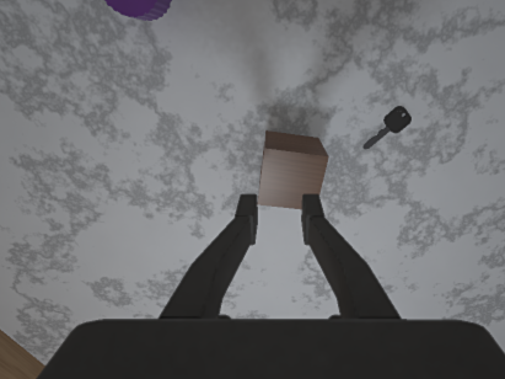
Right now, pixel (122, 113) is 0.181 m from the gripper tips.
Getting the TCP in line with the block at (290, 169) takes 0.009 m right and 0.004 m up.
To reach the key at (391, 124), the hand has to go right.
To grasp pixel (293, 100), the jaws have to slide right.
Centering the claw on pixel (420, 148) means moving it 0.142 m right and 0.003 m up.
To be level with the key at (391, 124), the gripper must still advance 0.106 m.
